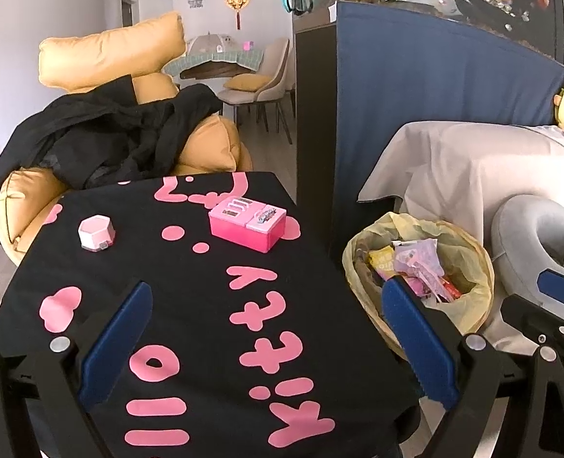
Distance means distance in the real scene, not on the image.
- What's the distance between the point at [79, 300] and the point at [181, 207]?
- The distance separating the point at [79, 300] and the point at [181, 207] is roughly 0.289 meters.
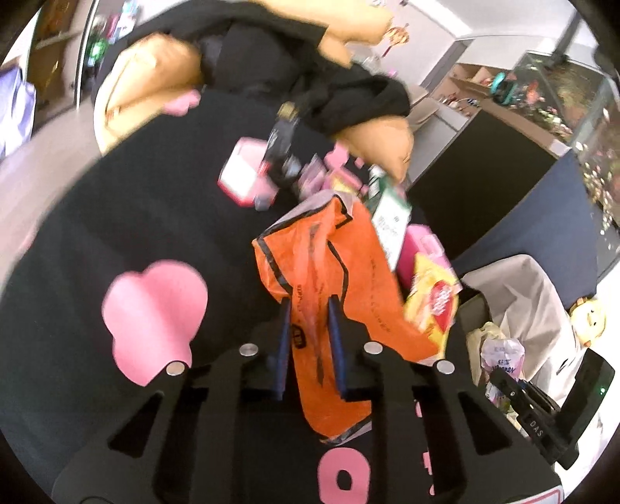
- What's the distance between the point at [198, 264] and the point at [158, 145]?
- The distance separating the point at [198, 264] and the point at [158, 145] is roughly 0.146 meters.
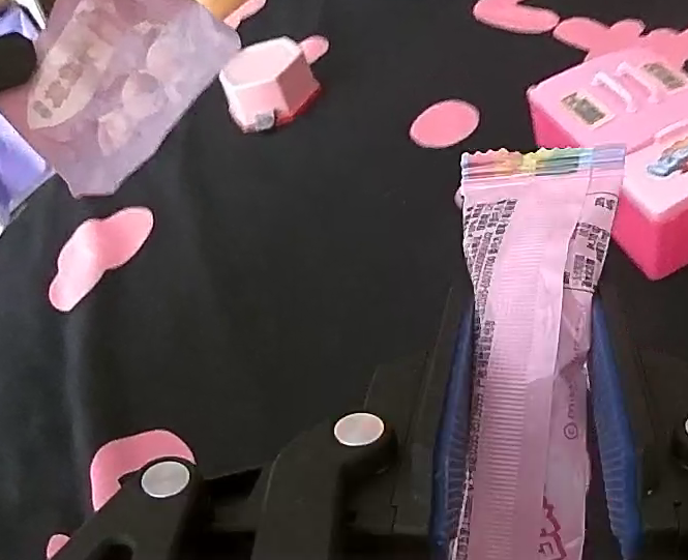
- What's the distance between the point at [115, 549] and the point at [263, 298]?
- The distance separating the point at [115, 549] and the point at [263, 298] is roughly 0.254 meters.
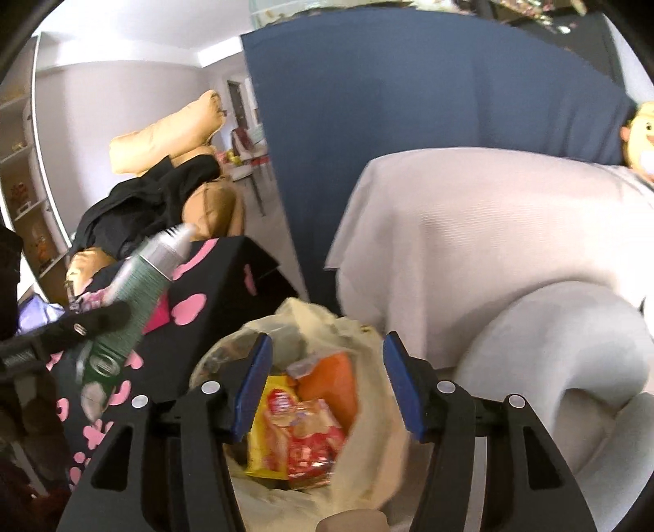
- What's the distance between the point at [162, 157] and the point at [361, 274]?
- The distance separating the point at [162, 157] and the point at [361, 274] is roughly 1.151 meters.
